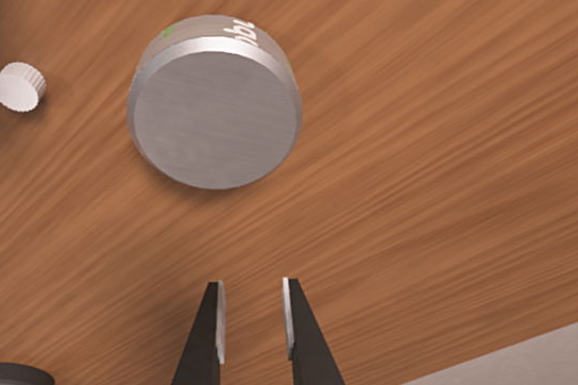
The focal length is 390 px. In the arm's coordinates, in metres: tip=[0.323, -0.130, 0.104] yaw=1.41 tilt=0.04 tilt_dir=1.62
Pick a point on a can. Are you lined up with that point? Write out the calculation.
Can: at (215, 103)
Going straight down, the gripper lands at: (237, 105)
Offset right in the image ≈ -0.010 m
Offset up in the image ≈ 0.001 m
Image right, in the arm's axes = (cos(yaw), sin(yaw)) = (cos(1.41), sin(1.41)) = (0.160, 0.987)
Image up, in the arm's axes = (-sin(yaw), cos(yaw)) = (-0.987, 0.160)
Move = offset right × image right + offset up × image up = -0.010 × (0.160, 0.987) + 0.001 × (-0.987, 0.160) = (-0.003, -0.010) m
Target = tip + move = (0.323, -0.130) + (-0.003, -0.010) = (0.320, -0.140) m
Distance to move = √((-0.003)² + (-0.010)²) = 0.010 m
Lined up (within 0.02 m)? 0.010 < 0.02, so yes
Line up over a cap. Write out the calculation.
Cap: at (19, 86)
Going straight down, the gripper lands at: (237, 105)
Offset right in the image ≈ -0.104 m
Offset up in the image ≈ 0.003 m
Image right, in the arm's axes = (cos(yaw), sin(yaw)) = (cos(1.41), sin(1.41)) = (0.160, 0.987)
Image up, in the arm's axes = (-sin(yaw), cos(yaw)) = (-0.987, 0.160)
Move = offset right × image right + offset up × image up = -0.104 × (0.160, 0.987) + 0.003 × (-0.987, 0.160) = (-0.020, -0.102) m
Target = tip + move = (0.323, -0.130) + (-0.020, -0.102) = (0.303, -0.232) m
Distance to move = √((-0.020)² + (-0.102)²) = 0.104 m
Lined up already (within 0.02 m)? 0.104 ≥ 0.02, so no
